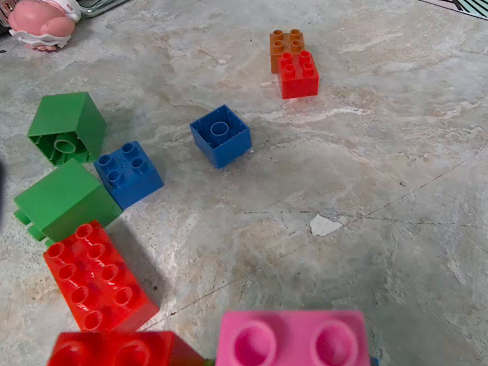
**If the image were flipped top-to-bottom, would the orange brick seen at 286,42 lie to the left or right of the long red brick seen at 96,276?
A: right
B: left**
A

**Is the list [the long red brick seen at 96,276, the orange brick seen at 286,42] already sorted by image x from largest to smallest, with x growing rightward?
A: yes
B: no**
B

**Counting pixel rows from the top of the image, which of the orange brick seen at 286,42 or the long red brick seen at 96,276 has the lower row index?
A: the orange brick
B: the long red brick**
A

